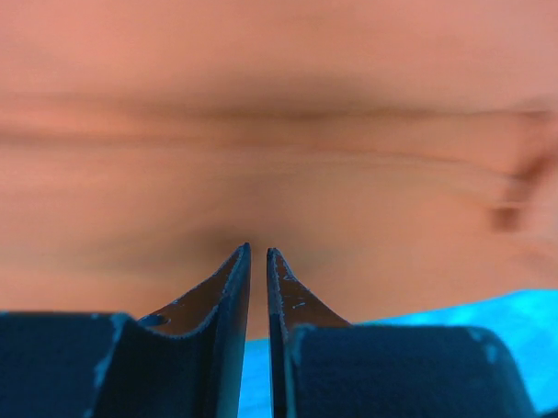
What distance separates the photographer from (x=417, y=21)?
16.1 centimetres

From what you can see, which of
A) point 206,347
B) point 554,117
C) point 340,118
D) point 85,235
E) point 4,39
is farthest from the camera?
point 554,117

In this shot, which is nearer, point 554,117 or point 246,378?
point 246,378

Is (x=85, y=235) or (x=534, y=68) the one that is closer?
(x=85, y=235)

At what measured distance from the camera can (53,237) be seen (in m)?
0.137

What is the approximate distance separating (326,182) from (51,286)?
4.91 inches

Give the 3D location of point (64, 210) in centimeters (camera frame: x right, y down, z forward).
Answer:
(-8.2, 0.1, 13.6)

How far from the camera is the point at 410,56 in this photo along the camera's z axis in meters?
0.165

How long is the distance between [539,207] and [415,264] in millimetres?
95

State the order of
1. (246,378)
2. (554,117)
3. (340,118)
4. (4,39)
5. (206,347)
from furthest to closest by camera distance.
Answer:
(554,117), (246,378), (340,118), (4,39), (206,347)

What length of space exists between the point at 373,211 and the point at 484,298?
0.119m

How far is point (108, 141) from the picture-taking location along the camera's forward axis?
0.133 meters

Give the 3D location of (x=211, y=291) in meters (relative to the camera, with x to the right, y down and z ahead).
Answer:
(-0.018, 0.022, 0.095)

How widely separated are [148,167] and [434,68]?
0.454ft

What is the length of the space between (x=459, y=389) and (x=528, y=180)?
0.232m

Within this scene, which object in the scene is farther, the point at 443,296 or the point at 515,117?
the point at 443,296

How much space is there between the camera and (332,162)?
0.165 m

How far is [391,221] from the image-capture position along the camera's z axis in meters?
0.188

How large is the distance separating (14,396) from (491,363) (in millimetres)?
41

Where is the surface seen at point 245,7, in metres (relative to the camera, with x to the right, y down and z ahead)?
(-0.013, -0.076, 0.136)

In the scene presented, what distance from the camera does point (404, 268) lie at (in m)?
0.203

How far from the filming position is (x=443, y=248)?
8.21 inches

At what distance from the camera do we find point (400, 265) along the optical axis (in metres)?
0.201
